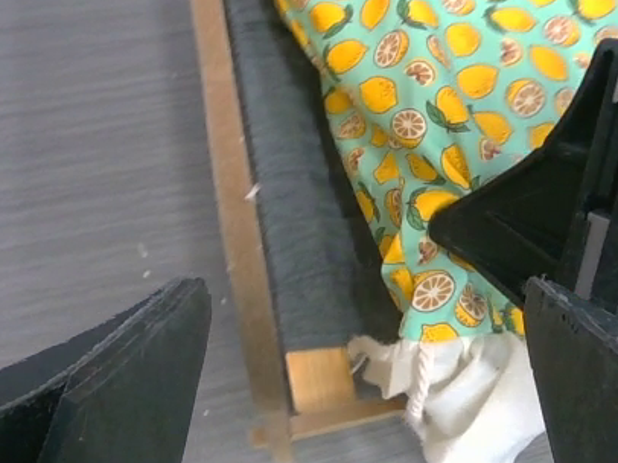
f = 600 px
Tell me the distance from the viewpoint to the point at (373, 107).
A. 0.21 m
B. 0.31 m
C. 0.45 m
B.
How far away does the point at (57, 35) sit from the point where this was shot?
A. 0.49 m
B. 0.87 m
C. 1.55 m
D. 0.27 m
A.
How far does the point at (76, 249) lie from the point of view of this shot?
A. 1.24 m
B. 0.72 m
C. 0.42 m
C.
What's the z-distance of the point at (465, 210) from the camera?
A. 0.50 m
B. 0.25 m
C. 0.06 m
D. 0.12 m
B.
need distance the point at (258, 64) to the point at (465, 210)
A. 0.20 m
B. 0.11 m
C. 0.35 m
A.
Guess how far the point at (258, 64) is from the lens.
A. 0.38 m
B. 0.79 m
A.
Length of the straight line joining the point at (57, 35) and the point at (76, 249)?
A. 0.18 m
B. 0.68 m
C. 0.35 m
A.
